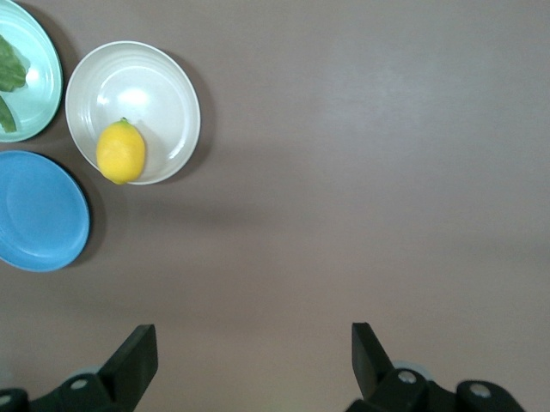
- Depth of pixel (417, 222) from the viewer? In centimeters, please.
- Approx. 49.8 cm.
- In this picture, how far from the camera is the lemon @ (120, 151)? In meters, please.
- Approx. 0.443 m.
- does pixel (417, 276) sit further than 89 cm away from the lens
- No.
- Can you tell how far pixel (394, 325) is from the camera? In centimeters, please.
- Approx. 54.0 cm.
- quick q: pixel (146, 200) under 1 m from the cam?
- Yes.
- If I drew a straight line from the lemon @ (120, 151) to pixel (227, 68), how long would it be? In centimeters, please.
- Approx. 18.6 cm.
